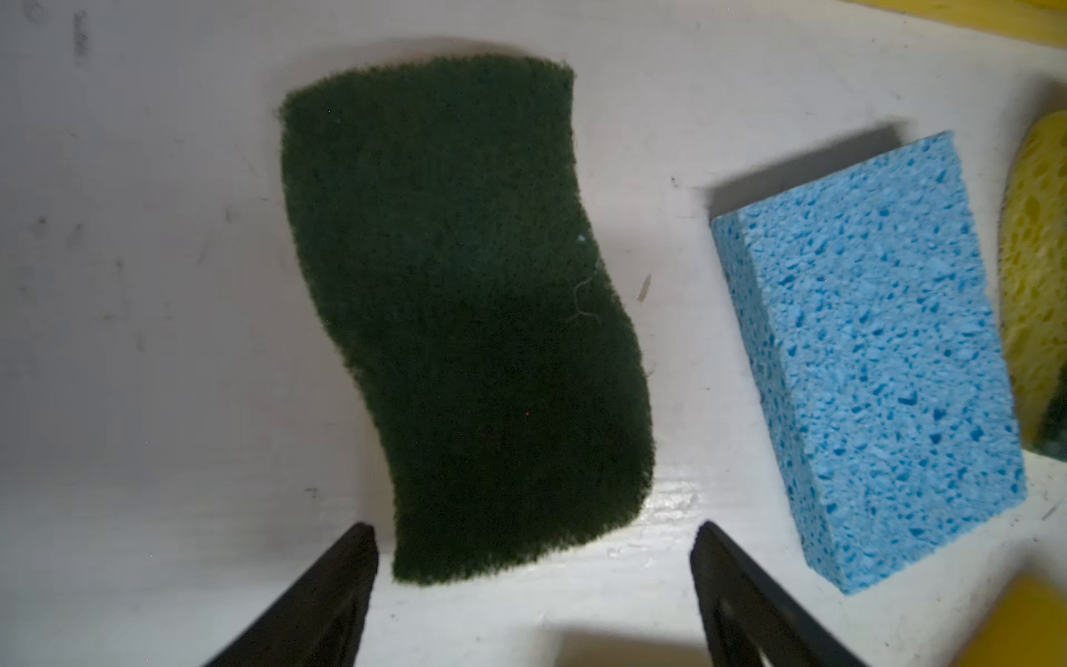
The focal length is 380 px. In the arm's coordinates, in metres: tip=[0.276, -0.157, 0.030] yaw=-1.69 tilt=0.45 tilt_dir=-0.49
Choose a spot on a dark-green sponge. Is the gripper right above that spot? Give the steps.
Dark-green sponge: at (479, 327)
Spot straight below the gripper: (531, 538)
Gap right in the image ≈ -0.013 m
Gap up in the image ≈ 0.051 m
Image right, in the arm's axes = (cos(yaw), sin(yaw)) = (cos(-1.69), sin(-1.69)) = (-0.119, -0.993)
Image up, in the arm's axes = (-sin(yaw), cos(yaw)) = (0.993, -0.119)
Move = gap right × image right + gap up × image up = -0.013 × (-0.119, -0.993) + 0.051 × (0.993, -0.119) = (0.052, 0.007) m
Target = tip + move = (0.276, -0.157) + (0.052, 0.007) = (0.328, -0.150) m
Distance to move = √(0.052² + 0.007²) = 0.052 m
Lined up (within 0.02 m)? 0.052 ≥ 0.02, so no
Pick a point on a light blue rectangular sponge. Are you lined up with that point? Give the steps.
Light blue rectangular sponge: at (853, 267)
Spot straight below the gripper: (531, 538)
Gap right in the image ≈ 0.097 m
Gap up in the image ≈ 0.065 m
Image right, in the arm's axes = (cos(yaw), sin(yaw)) = (cos(-1.69), sin(-1.69)) = (-0.119, -0.993)
Image up, in the arm's axes = (-sin(yaw), cos(yaw)) = (0.993, -0.119)
Move = gap right × image right + gap up × image up = 0.097 × (-0.119, -0.993) + 0.065 × (0.993, -0.119) = (0.053, -0.104) m
Target = tip + move = (0.276, -0.157) + (0.053, -0.104) = (0.329, -0.261) m
Distance to move = √(0.053² + (-0.104)²) = 0.117 m
Lined up (within 0.02 m)? 0.117 ≥ 0.02, so no
